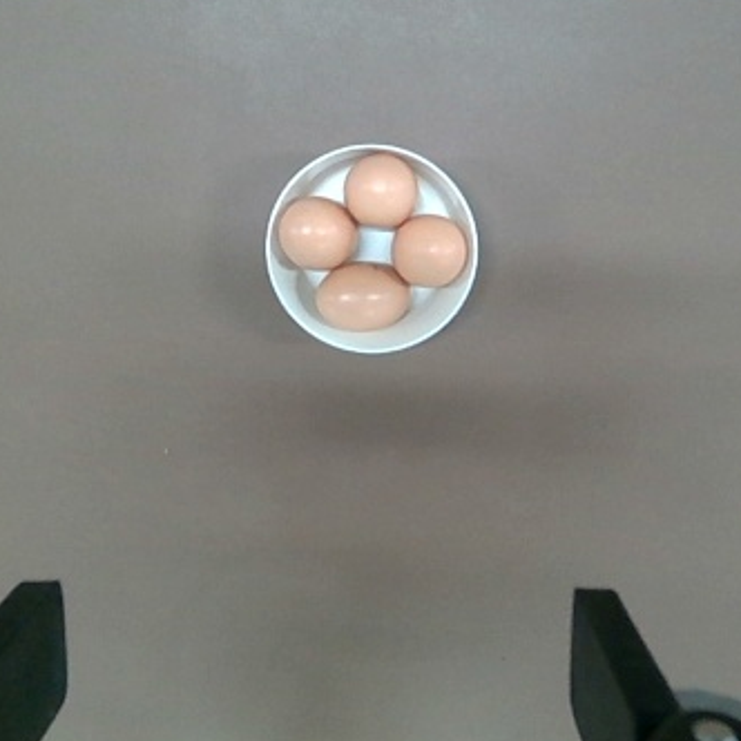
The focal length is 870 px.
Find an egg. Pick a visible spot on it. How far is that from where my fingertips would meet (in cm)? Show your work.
Where the fingertips would meet: pixel (326, 605), depth ≈ 16.4 cm
Egg: pixel (364, 297), depth ≈ 48.9 cm
Forward = object depth - fingertip depth = 48.9 - 16.4 = 32.5 cm
Right of the fingertips ≈ 0.1 cm
Down from the fingertips ≈ -5.6 cm
Total distance = sqrt(forward^2 + right^2 + down^2) = sqrt(32.5^2 + 0.1^2 + (-5.6)^2) = 33.0 cm
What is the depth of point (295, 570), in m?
0.584
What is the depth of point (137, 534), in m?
0.583
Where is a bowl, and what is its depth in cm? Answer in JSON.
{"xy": [320, 177], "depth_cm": 50.1}
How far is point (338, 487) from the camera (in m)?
0.570
